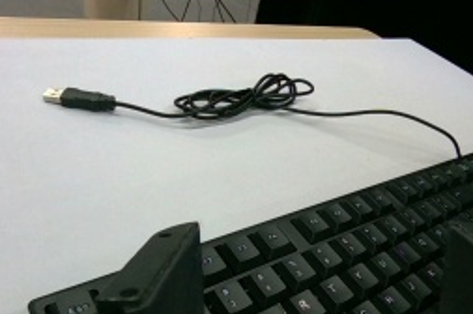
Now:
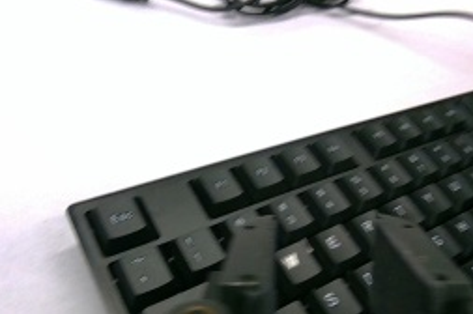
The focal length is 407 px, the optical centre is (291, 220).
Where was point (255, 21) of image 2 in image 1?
[209, 124]
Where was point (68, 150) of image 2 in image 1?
[33, 249]
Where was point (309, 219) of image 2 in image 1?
[249, 302]
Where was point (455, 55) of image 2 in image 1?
[388, 144]
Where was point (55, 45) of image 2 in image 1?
[26, 154]
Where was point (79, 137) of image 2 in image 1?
[44, 236]
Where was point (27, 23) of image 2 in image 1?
[2, 136]
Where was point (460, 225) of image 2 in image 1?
[387, 298]
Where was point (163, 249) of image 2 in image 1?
out of view
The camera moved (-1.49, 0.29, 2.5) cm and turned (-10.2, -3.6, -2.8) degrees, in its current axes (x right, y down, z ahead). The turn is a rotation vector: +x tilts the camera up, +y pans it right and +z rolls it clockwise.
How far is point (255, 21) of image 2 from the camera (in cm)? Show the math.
In image 1: (209, 124)
Lens distortion: small
Corrected for the turn = (209, 124) rotated by (10.2, 3.6, 2.8) degrees = (238, 41)
Shift in y = 41 - 21 = 20 px
Pixels from centre = 41 - 220 = -179 px
Depth = (focal length * move down - pixels from centre * move ahead) / shift = (407 * 0.29 - (-179) * 2.5) / 20 = (118.03 - (-447.5)) / 20 = 565.53 / 20 = 28.3 cm
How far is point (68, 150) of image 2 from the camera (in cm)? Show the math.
In image 1: (33, 249)
Lens distortion: small
Corrected for the turn = (33, 249) rotated by (10.2, 3.6, 2.8) degrees = (67, 165)
Shift in y = 165 - 150 = 15 px
Pixels from centre = 165 - 220 = -55 px
Depth = (focal length * move down - pixels from centre * move ahead) / shift = (407 * 0.29 - (-55) * 2.5) / 15 = (118.03 - (-137.5)) / 15 = 255.53 / 15 = 17.0 cm
